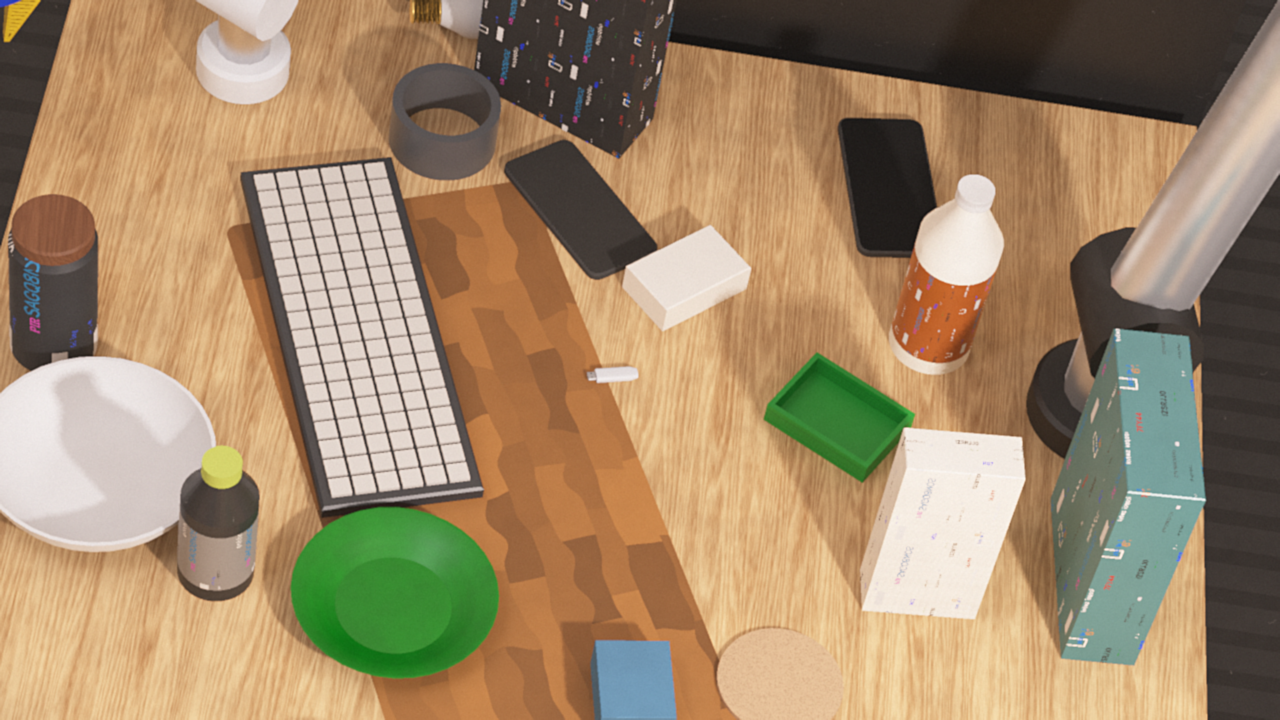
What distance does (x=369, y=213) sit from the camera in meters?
2.85

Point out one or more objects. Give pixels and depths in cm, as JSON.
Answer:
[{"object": "bottle", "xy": [218, 527], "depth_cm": 253.3}, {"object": "block", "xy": [686, 277], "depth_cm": 283.8}]

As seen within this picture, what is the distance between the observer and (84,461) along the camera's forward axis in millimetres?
2670

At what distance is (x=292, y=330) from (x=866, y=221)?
20.25 inches

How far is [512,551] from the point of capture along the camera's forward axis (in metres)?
2.67

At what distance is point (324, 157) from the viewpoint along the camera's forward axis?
2909mm

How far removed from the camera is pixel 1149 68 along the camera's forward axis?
3.07 metres

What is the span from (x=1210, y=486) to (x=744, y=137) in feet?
3.52

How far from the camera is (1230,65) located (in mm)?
4278

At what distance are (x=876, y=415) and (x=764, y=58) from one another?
41.0 cm

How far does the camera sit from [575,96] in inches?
115.25

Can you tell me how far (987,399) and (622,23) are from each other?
1.431 feet

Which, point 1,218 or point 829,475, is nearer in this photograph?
point 829,475

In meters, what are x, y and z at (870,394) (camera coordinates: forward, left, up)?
(2.801, -0.190, -0.028)

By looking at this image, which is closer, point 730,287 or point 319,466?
point 319,466

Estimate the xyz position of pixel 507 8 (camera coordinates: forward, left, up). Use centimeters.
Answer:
(289.9, 11.3, 29.9)

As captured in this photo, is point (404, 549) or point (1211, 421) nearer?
point (404, 549)

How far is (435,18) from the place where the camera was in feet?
9.84
